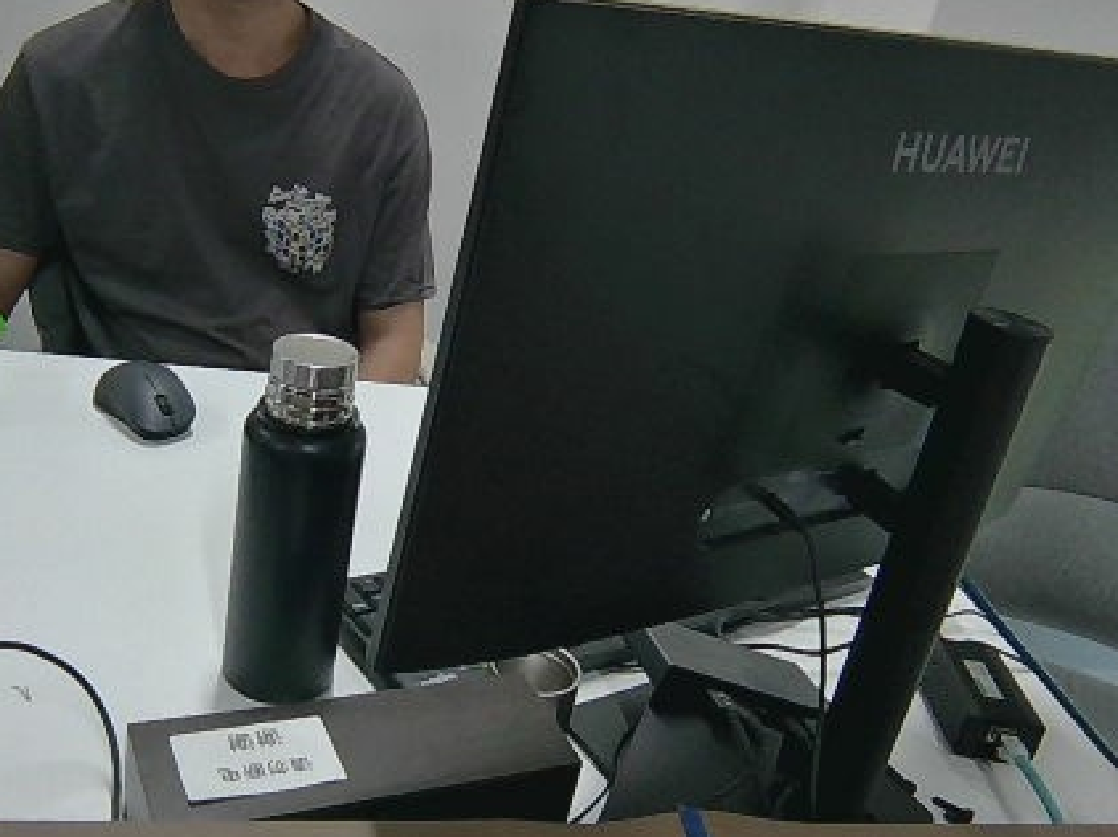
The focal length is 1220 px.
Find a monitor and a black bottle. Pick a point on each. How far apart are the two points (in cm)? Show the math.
Monitor: pixel (743, 223), depth ≈ 53.1 cm
Black bottle: pixel (303, 441), depth ≈ 67.9 cm
Difference across the image ≈ 23.0 cm
Depth difference = 67.9 - 53.1 = 14.8 cm
Straight-line distance = √(difference across the image² + depth difference²) = √(23.0² + 14.8²) = 27.4 cm
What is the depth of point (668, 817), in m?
0.571
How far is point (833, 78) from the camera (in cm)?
51.7
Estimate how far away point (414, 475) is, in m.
0.531
